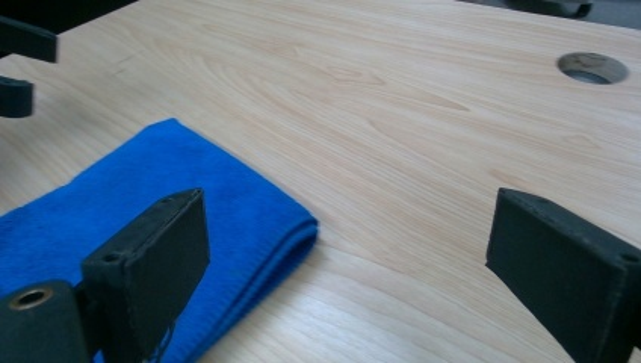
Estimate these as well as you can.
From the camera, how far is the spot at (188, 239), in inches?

Around 3.2 in.

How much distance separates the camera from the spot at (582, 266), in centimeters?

6.5 cm.

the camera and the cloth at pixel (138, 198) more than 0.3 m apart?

no

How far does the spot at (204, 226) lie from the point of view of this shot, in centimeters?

Depth: 9.2 cm.

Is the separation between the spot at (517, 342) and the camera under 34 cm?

yes

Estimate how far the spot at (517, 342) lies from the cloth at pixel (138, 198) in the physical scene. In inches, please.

The distance is about 8.4 in.

